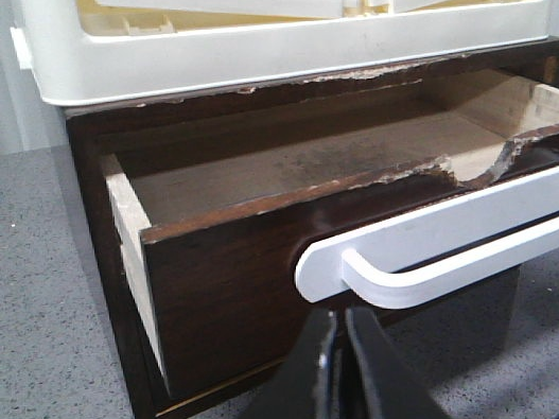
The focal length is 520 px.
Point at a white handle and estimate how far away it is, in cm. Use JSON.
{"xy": [397, 242], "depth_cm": 22.7}
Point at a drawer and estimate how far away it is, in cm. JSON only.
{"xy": [208, 295], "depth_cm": 19.2}
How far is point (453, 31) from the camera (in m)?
0.329
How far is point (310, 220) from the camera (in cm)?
20.5
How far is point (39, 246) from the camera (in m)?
0.474
